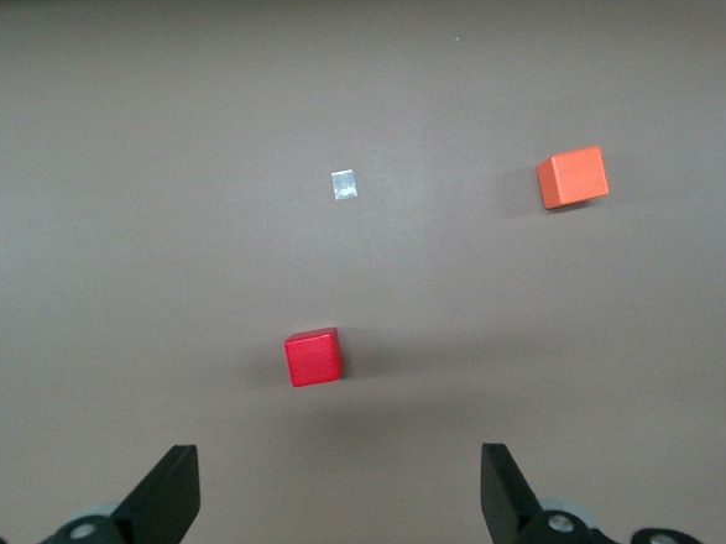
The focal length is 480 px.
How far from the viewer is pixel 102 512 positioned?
0.544m

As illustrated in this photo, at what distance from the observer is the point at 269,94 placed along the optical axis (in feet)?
1.735

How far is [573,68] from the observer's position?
0.517 m

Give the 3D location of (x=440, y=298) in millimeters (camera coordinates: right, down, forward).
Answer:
(86, 29, 528)

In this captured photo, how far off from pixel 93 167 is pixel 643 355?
0.647 metres

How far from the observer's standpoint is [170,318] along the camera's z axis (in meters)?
0.538

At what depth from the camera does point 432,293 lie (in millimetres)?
528

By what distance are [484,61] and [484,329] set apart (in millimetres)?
294

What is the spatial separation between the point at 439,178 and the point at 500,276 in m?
0.126

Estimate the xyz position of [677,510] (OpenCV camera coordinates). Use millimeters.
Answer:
(350, 265, 523)

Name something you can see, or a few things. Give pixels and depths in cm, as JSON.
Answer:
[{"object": "pale tape scrap", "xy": [344, 187], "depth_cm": 52.8}]

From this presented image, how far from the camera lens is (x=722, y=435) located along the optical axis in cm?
52.0

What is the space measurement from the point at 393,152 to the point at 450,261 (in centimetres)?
13.5

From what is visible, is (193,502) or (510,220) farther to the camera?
(510,220)

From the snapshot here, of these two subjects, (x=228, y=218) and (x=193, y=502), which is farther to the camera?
(x=228, y=218)

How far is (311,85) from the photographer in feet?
1.729

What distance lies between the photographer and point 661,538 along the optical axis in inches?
3.73
